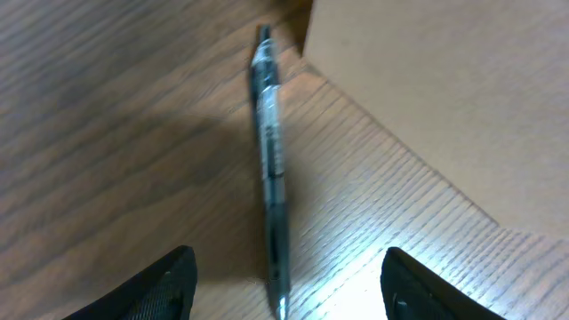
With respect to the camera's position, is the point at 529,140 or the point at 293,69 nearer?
the point at 529,140

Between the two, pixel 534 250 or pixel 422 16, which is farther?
pixel 534 250

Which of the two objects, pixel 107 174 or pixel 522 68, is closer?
pixel 522 68

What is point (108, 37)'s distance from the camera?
146mm

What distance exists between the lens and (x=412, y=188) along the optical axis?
0.479 ft

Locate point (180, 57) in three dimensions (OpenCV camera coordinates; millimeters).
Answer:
(-54, -53, 147)

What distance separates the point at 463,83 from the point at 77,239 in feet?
0.56

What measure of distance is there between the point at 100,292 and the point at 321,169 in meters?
0.12

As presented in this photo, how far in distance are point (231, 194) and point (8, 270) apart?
0.352 feet

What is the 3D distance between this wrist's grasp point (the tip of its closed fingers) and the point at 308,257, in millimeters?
47

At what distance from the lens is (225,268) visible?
5.39 inches

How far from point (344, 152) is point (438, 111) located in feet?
0.17

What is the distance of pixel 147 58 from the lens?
0.15m

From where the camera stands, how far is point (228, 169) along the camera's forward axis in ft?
0.47

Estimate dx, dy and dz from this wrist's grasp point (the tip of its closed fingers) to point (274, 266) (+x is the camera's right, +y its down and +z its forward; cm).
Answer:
(-0.5, 1.5, 3.8)

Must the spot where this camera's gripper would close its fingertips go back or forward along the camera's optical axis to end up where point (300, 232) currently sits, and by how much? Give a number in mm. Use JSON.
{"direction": "forward", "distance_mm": 45}

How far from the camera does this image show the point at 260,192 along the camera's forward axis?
0.14m

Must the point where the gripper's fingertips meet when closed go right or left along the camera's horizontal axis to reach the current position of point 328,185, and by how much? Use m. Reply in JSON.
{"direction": "right", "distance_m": 0.022}

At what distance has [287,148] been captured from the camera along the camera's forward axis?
0.475 feet

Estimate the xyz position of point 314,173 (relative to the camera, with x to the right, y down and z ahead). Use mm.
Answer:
(13, 7, 144)

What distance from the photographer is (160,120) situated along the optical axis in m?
0.14

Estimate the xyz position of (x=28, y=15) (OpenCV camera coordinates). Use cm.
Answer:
(-13.1, -7.4, 14.6)

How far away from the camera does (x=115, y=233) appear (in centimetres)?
13.6

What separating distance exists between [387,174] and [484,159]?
45mm

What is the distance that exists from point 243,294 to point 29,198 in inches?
4.38
